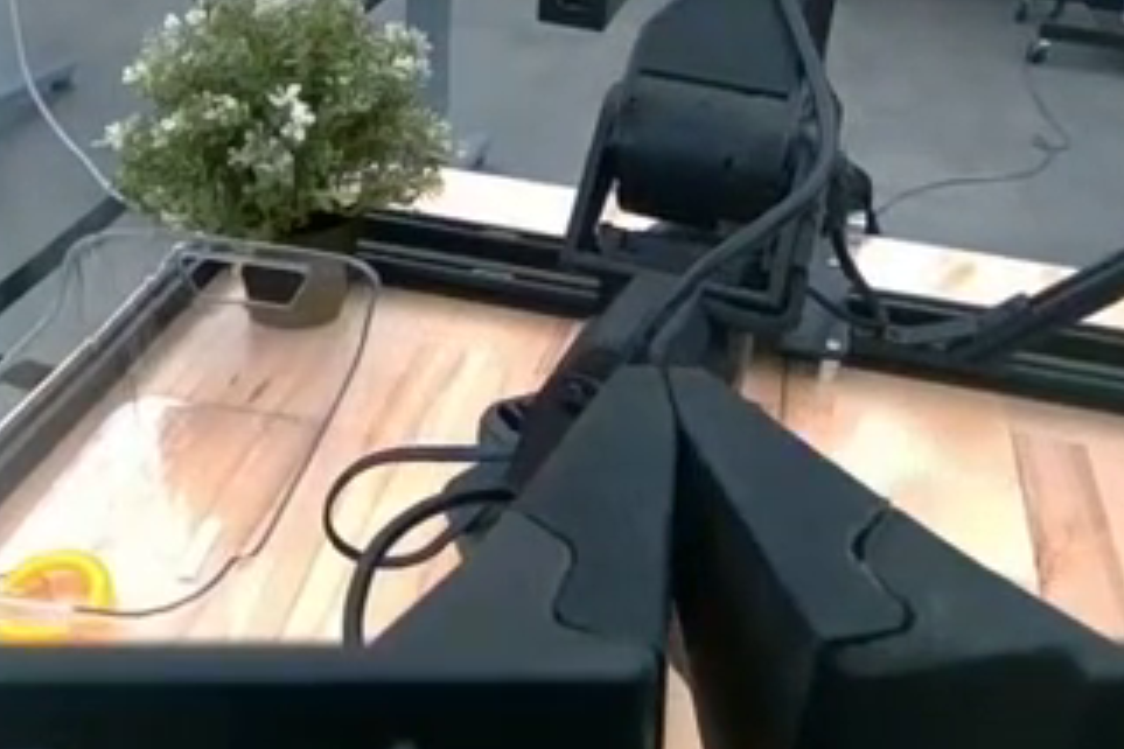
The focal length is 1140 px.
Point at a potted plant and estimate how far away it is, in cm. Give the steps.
Position in the image: (281, 138)
Edges: (128, 86), (450, 133)
Span in pixels = √((450 - 128)² + (133 - 86)²) = 325 px
Real span ≈ 18.7 cm
Depth = focal length × real span / span in pixels = 1140 × 18.7 / 325 = 65.6 cm
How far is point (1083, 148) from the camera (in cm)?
314.8
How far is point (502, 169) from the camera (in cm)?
277.4
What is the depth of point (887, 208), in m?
2.748
